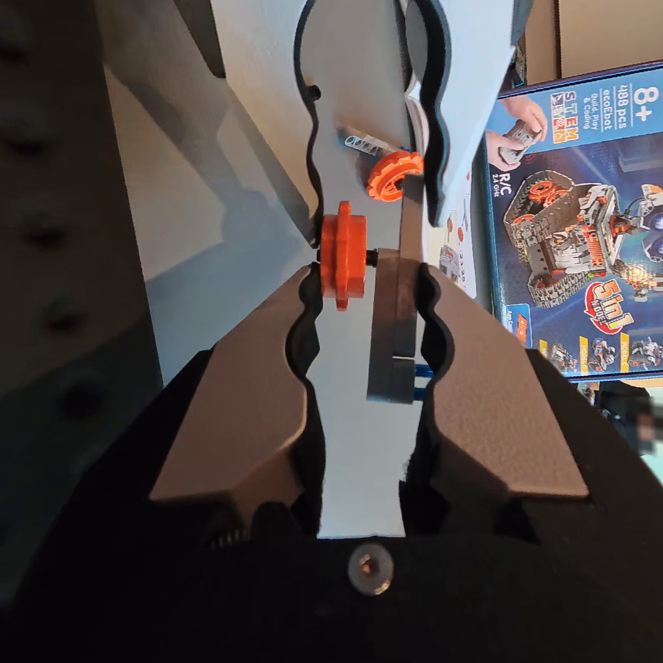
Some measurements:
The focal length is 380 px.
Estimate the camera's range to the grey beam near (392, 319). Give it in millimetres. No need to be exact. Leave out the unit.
132
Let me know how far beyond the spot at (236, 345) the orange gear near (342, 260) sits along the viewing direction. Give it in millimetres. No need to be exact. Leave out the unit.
26
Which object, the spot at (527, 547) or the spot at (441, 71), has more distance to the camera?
spot at (441, 71)
